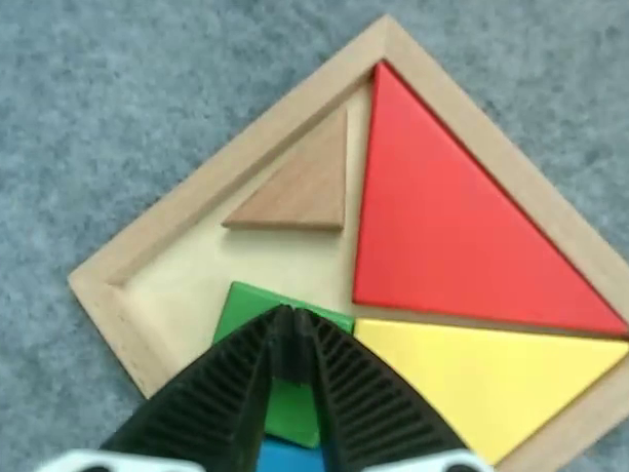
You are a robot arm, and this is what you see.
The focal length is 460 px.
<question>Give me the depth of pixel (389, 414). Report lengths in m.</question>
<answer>0.087 m</answer>
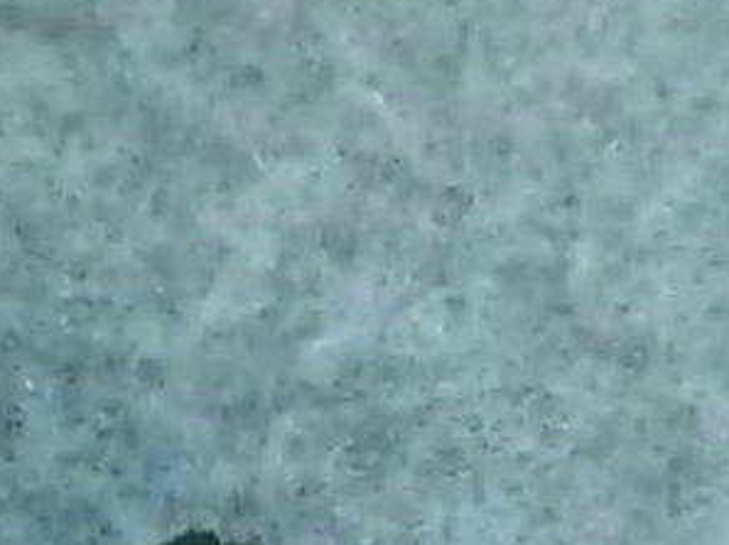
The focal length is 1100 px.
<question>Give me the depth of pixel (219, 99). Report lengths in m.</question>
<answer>0.144 m</answer>
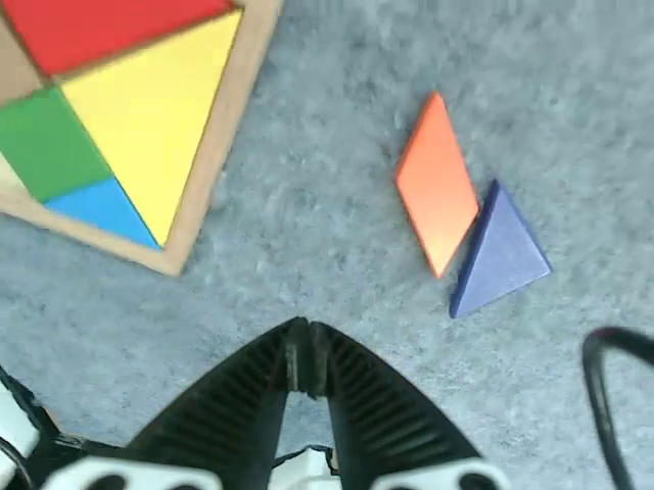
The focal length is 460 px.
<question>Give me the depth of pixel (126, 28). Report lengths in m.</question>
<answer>0.147 m</answer>
